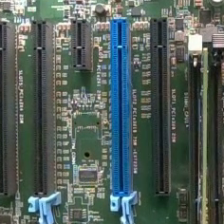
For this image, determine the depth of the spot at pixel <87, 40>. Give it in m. 0.200 meters from the camera.
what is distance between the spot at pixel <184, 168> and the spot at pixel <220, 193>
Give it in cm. About 2.3 centimeters apart.
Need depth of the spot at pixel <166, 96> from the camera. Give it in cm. I'd estimate 19.3 centimeters.
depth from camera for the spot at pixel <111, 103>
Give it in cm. Estimated at 19.4 centimeters.
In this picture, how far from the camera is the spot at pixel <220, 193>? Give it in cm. About 18.9 centimeters.
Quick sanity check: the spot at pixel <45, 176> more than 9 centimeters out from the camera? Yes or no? yes
